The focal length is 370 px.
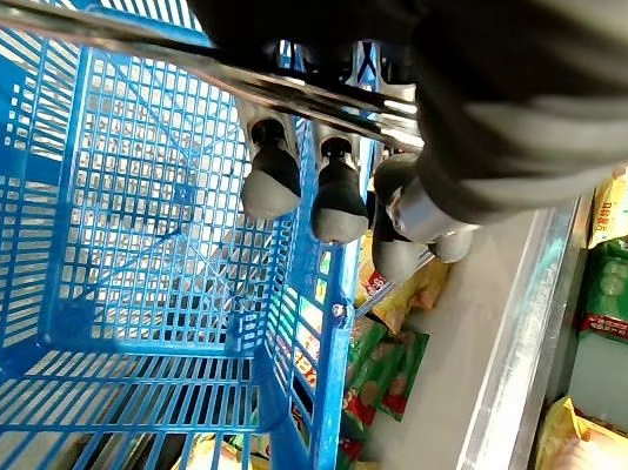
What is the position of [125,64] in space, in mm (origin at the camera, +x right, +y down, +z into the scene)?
(-180, -164, 373)

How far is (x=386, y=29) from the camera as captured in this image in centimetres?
6.9

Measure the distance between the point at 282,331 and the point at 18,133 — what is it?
0.28 metres

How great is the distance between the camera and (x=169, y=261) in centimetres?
40.8

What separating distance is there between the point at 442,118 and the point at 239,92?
2.51 inches

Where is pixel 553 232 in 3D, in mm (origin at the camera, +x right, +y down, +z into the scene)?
(237, -3, 351)

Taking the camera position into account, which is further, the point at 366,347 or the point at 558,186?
the point at 366,347

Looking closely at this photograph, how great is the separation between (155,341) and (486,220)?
0.40 metres

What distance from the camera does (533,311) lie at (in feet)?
1.06

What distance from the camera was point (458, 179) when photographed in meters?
0.07

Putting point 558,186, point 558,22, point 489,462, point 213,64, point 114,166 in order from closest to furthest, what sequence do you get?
point 558,22 < point 558,186 < point 213,64 < point 489,462 < point 114,166

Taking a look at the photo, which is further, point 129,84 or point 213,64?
point 129,84

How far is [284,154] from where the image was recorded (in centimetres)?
11.8

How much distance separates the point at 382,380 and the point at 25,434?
0.47 metres

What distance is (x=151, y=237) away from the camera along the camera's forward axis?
1.320ft

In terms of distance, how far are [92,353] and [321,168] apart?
1.179 feet

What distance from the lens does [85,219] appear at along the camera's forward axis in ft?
1.26

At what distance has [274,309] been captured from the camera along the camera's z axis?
0.41m

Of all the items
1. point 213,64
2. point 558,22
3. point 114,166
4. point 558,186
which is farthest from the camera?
point 114,166

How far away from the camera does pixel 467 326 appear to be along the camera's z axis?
533mm

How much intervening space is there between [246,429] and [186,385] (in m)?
0.09

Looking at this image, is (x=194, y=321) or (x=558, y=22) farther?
(x=194, y=321)

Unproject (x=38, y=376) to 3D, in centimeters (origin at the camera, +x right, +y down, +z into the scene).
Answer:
(-23.0, 11.9, 32.1)
